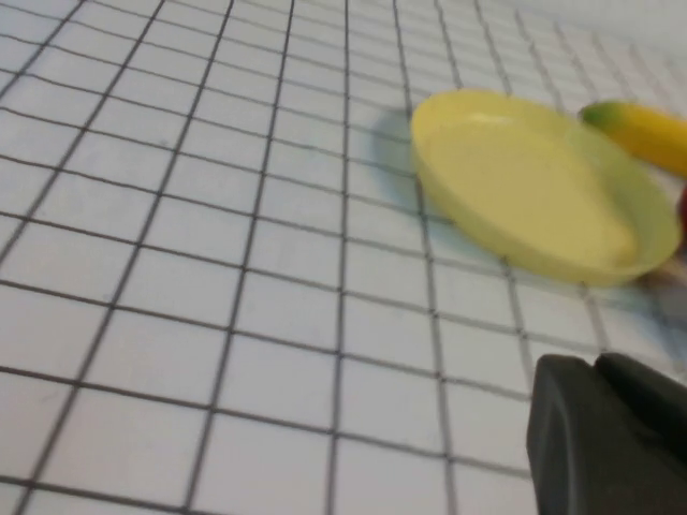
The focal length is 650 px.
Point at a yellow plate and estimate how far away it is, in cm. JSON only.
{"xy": [535, 185], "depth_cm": 44.4}
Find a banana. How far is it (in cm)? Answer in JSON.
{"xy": [652, 134], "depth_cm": 50.5}
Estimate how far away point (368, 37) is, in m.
0.56
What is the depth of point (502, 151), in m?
0.46
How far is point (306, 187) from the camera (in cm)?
37.0
